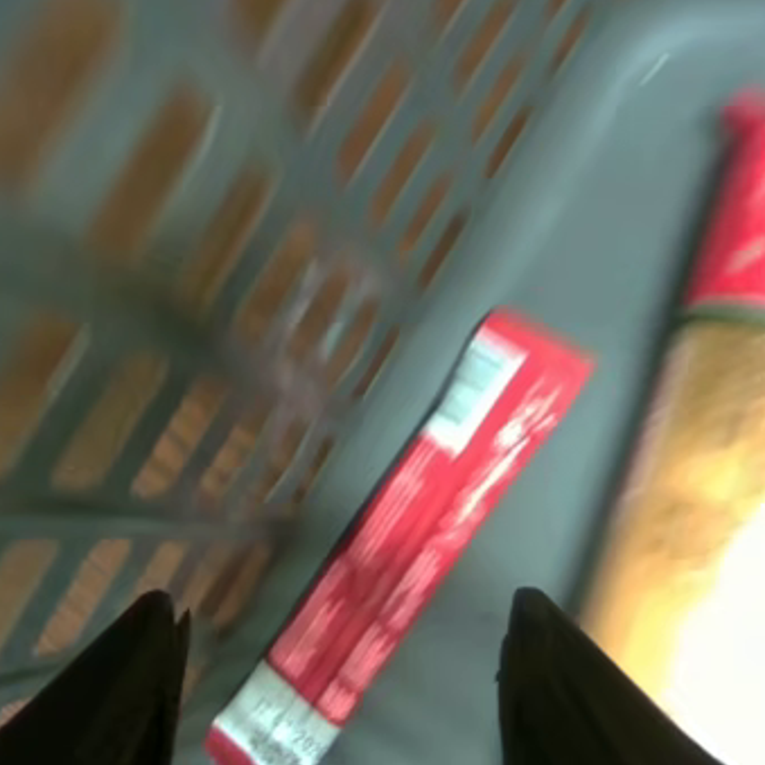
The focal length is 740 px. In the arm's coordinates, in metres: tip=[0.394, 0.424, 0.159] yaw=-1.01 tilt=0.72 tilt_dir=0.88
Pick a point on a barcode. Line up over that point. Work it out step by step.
Barcode: pixel (490, 364)
Going straight down, the gripper lands at: (440, 578)
Offset right in the picture ≈ 0.017 m
Offset up in the picture ≈ 0.063 m
Picture right, in the arm's axes = (cos(yaw), sin(yaw)) = (cos(-1.01), sin(-1.01)) = (0.532, -0.847)
Picture up, in the arm's axes = (-sin(yaw), cos(yaw)) = (0.847, 0.532)
Move = offset right × picture right + offset up × picture up = 0.017 × (0.532, -0.847) + 0.063 × (0.847, 0.532) = (0.062, 0.019) m
Goal = tip + move = (0.394, 0.424) + (0.062, 0.019) = (0.456, 0.443) m
Length of the move = √(0.062² + 0.019²) = 0.065 m
Lined up to begin with (within 0.02 m)? 0.065 ≥ 0.02, so no
